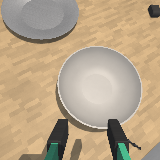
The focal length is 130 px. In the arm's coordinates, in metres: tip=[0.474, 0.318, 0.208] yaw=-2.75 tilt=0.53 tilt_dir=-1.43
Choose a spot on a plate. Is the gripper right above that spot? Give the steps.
Plate: pixel (40, 17)
Where the gripper would land: (77, 127)
Offset right in the image ≈ -0.118 m
Offset up in the image ≈ 0.303 m
Image right, in the arm's axes = (cos(yaw), sin(yaw)) = (cos(-2.75), sin(-2.75)) = (-0.924, -0.382)
Image up, in the arm's axes = (-sin(yaw), cos(yaw)) = (0.382, -0.924)
Move = offset right × image right + offset up × image up = -0.118 × (-0.924, -0.382) + 0.303 × (0.382, -0.924) = (0.225, -0.235) m
Goal = tip + move = (0.474, 0.318) + (0.225, -0.235) = (0.699, 0.083) m
Length of the move = √(0.225² + (-0.235)²) = 0.325 m
Lined up (within 0.02 m)? 0.325 ≥ 0.02, so no
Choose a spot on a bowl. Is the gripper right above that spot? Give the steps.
Bowl: pixel (99, 86)
Where the gripper would land: (77, 127)
Offset right in the image ≈ 0.055 m
Offset up in the image ≈ 0.099 m
Image right, in the arm's axes = (cos(yaw), sin(yaw)) = (cos(-2.75), sin(-2.75)) = (-0.924, -0.382)
Image up, in the arm's axes = (-sin(yaw), cos(yaw)) = (0.382, -0.924)
Move = offset right × image right + offset up × image up = 0.055 × (-0.924, -0.382) + 0.099 × (0.382, -0.924) = (-0.013, -0.112) m
Goal = tip + move = (0.474, 0.318) + (-0.013, -0.112) = (0.461, 0.206) m
Length of the move = √((-0.013)² + (-0.112)²) = 0.113 m
Lined up (within 0.02 m)? 0.113 ≥ 0.02, so no
